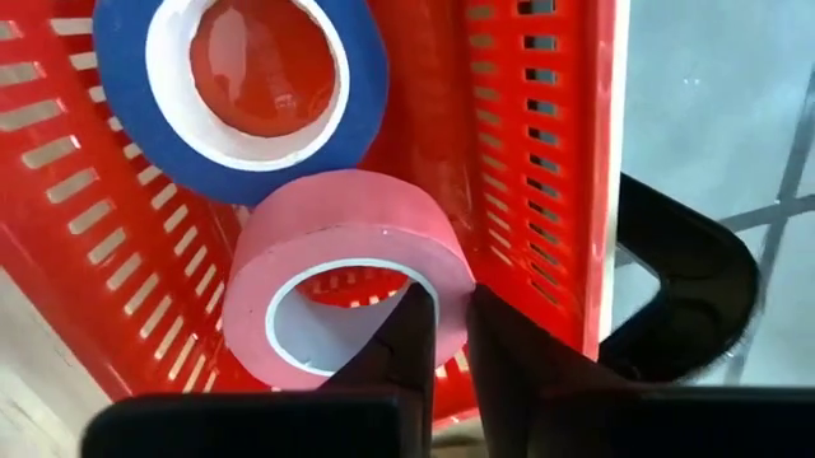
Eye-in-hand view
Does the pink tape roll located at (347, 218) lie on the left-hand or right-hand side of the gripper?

Left

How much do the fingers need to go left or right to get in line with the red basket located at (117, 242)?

Left: 3.0 inches

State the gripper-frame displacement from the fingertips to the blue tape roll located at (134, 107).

Left: 2.8 inches; up: 1.9 inches; back: 0.1 inches

